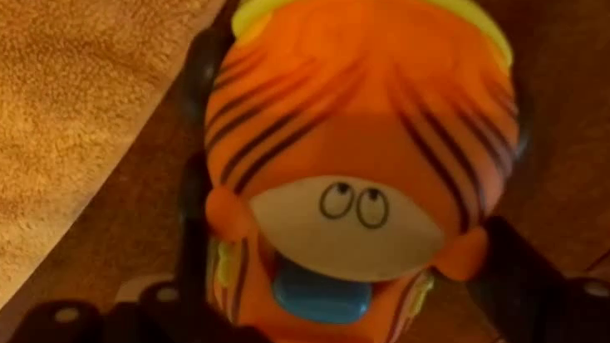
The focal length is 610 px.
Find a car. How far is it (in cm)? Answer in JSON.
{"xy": [361, 104], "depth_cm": 14.2}
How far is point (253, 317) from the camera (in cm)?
15.8
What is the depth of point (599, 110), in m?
0.182
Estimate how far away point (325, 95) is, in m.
0.144
